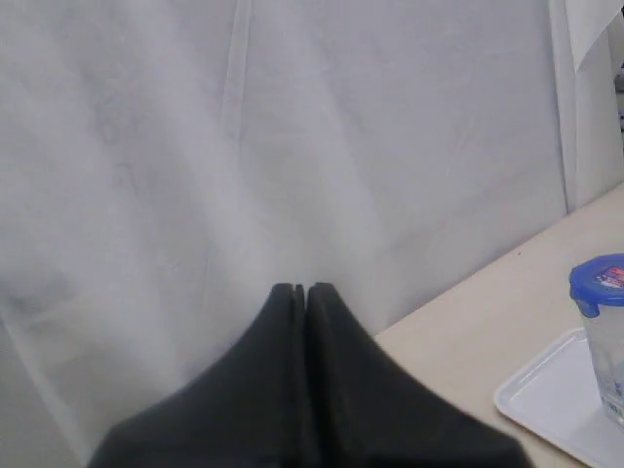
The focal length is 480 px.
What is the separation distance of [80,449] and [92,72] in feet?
1.62

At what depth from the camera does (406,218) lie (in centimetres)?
84.3

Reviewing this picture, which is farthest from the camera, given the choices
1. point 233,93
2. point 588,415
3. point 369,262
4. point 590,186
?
point 590,186

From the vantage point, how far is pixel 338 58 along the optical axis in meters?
0.74

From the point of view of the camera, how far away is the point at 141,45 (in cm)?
61.6

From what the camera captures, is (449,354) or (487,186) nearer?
(449,354)

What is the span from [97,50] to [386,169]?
46.4cm

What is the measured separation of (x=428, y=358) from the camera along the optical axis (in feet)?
2.40

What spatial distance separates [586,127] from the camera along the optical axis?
994 millimetres

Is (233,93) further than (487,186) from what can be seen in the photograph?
No

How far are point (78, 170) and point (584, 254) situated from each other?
81.2 centimetres

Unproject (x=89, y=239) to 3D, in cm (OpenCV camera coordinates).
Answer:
(-28.2, 3.5, 61.8)

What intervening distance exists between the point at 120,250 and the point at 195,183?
0.13 meters

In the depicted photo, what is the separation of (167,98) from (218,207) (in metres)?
0.16

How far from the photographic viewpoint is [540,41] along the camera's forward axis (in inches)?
35.70

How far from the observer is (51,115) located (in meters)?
0.58

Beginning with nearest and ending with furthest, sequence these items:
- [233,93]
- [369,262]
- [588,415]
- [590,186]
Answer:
[588,415]
[233,93]
[369,262]
[590,186]

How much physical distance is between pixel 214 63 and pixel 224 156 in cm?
12.6

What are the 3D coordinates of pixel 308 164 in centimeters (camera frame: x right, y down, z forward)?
(-0.2, -7.4, 74.5)

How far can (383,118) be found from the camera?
79.1 cm

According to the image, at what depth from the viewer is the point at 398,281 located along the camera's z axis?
33.55 inches

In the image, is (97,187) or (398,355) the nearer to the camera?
(97,187)

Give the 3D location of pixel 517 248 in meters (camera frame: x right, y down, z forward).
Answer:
(0.404, 0.070, 0.940)
